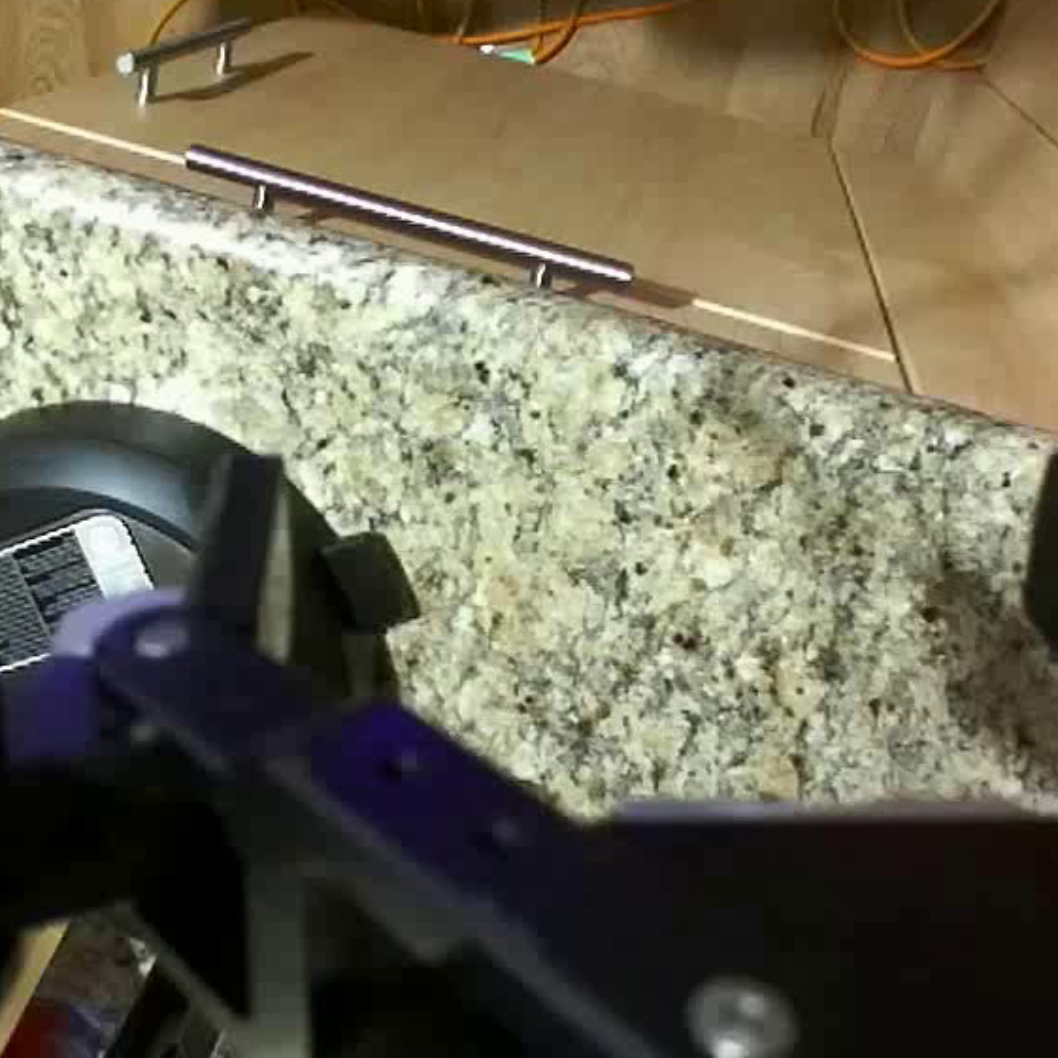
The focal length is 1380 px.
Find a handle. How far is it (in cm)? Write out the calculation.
Location: (272, 183)
Opposite edges: (185, 165), (618, 284)
Span in the image = sqrt((618 - 185)^2 + (284 - 165)^2) = 449 px
Actual span: about 19.5 cm
Distance = focal length * actual span / span in the image = 1380 * 19.5 / 449 = 59.9 cm
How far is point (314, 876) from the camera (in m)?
0.093
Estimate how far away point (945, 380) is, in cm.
61.0
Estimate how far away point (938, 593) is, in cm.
50.8
